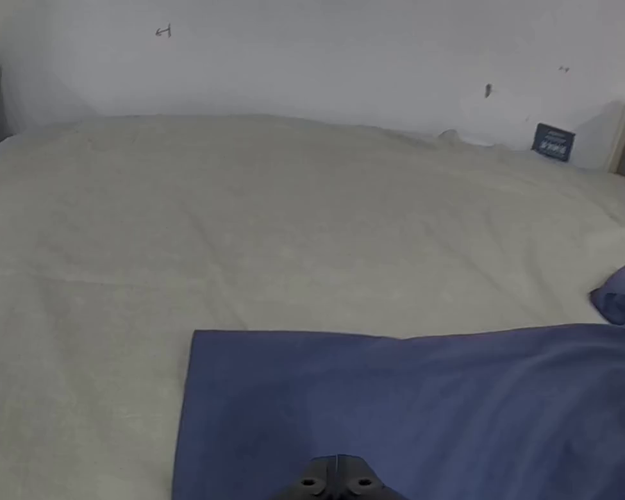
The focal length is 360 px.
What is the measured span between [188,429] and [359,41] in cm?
104.8

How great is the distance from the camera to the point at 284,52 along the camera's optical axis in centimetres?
95.3

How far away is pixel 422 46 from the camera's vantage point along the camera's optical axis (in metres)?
0.947

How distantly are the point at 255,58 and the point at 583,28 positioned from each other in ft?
3.526

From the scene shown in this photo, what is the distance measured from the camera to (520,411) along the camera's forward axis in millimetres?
204

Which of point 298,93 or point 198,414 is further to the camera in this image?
point 298,93

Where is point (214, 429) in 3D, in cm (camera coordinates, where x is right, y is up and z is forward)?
(-6.0, -10.6, 19.6)

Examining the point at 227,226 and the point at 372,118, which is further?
the point at 372,118

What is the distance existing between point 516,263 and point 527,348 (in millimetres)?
174

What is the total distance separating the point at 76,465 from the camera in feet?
0.540

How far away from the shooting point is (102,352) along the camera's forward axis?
0.242 m

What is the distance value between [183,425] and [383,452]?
12.3cm

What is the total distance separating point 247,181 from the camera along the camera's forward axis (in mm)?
516

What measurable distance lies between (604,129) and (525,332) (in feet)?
4.261

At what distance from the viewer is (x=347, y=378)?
0.226 m

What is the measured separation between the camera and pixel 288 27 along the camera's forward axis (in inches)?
36.15

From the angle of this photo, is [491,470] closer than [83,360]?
Yes

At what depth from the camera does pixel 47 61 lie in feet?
2.921

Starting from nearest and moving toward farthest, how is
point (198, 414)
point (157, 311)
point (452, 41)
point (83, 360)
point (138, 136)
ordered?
point (198, 414), point (83, 360), point (157, 311), point (138, 136), point (452, 41)

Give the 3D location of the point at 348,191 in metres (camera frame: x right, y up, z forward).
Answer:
(0.051, 0.083, 0.517)

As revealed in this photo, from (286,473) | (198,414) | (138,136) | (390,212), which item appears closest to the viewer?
(286,473)

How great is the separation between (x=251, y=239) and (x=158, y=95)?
0.865 meters

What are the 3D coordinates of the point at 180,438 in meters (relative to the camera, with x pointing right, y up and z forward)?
(-0.082, -0.111, 0.191)
